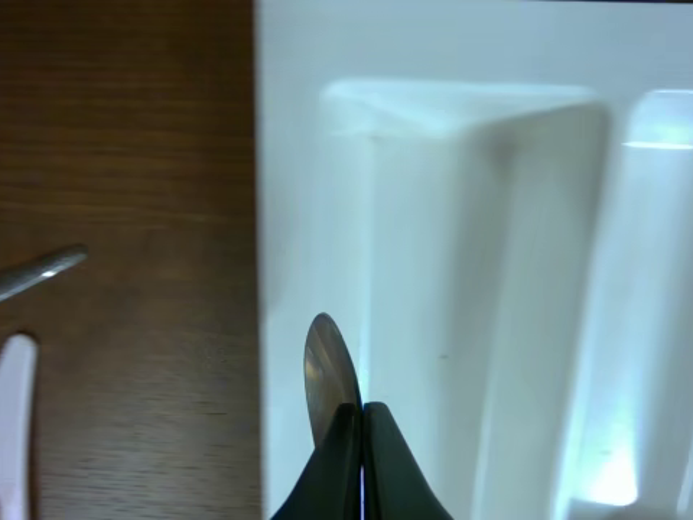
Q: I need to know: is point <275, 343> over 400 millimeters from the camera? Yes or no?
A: no
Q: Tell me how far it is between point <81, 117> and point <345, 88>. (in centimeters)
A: roughly 10.4 centimeters
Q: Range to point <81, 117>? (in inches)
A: roughly 7.2 inches
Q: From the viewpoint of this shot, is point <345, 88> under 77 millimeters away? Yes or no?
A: no
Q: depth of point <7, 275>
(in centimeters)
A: roughly 20.1 centimeters
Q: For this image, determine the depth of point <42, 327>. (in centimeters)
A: roughly 20.5 centimeters
